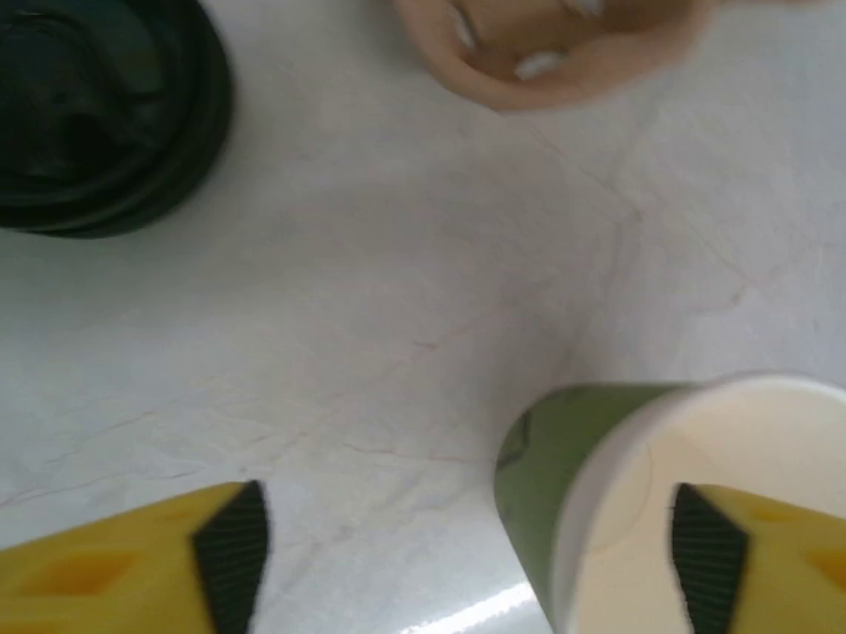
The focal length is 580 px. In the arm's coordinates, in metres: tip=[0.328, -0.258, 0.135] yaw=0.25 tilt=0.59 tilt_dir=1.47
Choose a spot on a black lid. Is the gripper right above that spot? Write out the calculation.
Black lid: at (116, 77)
Spot straight below the gripper: (392, 426)
Gap right in the image ≈ -0.086 m
Gap up in the image ≈ 0.108 m
Image right, in the arm's axes = (cos(yaw), sin(yaw)) = (cos(0.25), sin(0.25)) = (0.969, 0.247)
Image up, in the arm's axes = (-sin(yaw), cos(yaw)) = (-0.247, 0.969)
Move = gap right × image right + gap up × image up = -0.086 × (0.969, 0.247) + 0.108 × (-0.247, 0.969) = (-0.110, 0.083) m
Goal = tip + move = (0.328, -0.258) + (-0.110, 0.083) = (0.218, -0.175) m
Distance to move = √((-0.110)² + 0.083²) = 0.138 m
Lined up (within 0.02 m)? 0.138 ≥ 0.02, so no
